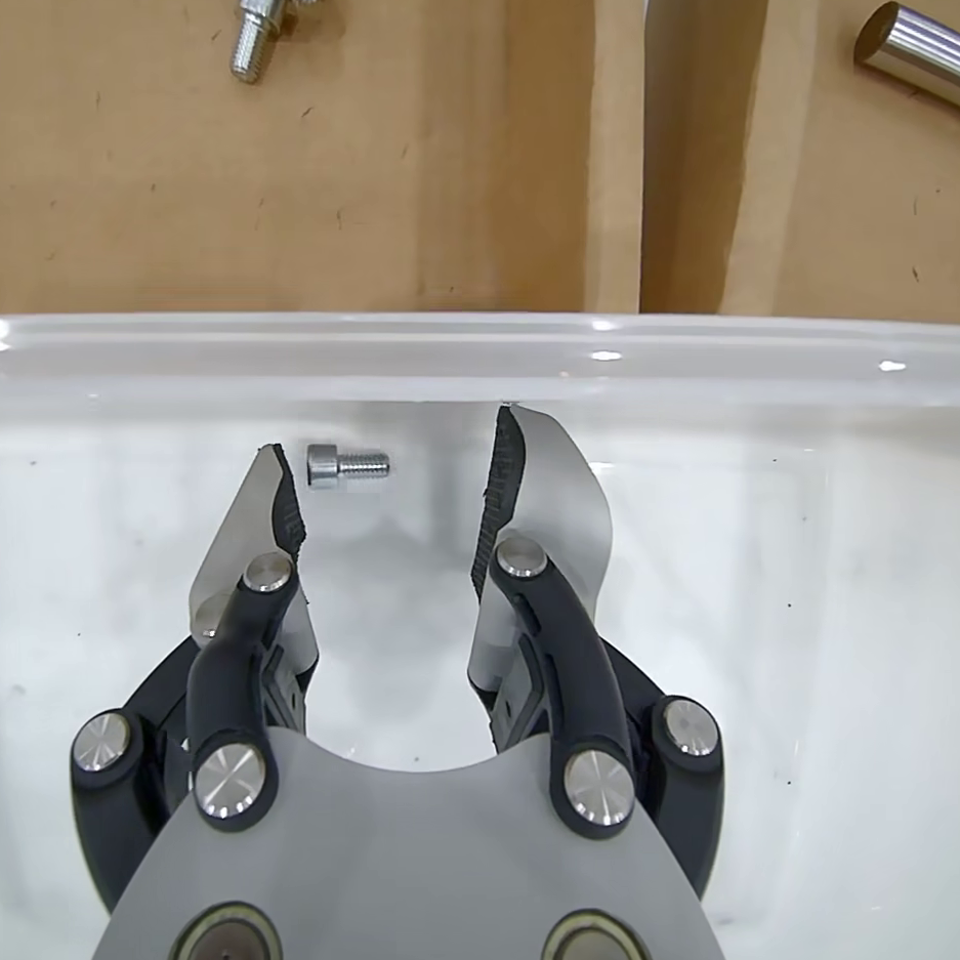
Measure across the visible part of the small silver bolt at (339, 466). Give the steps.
True size ≈ 2.3 cm
Opposite edges: (306, 466), (390, 466)
Size in the image = 390 - 306 = 84 px
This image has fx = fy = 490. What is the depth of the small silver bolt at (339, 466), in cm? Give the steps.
Distance from the camera = focal length × true size / size in the image = 490 × 2.3 / 84 = 13.4 cm
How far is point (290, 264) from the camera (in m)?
0.131
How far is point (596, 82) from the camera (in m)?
0.067
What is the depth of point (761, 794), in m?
0.148
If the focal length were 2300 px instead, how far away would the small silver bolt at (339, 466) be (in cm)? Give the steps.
Distance from the camera = focal length × true size / size in the image = 2300 × 2.3 / 84 = 63.0 cm
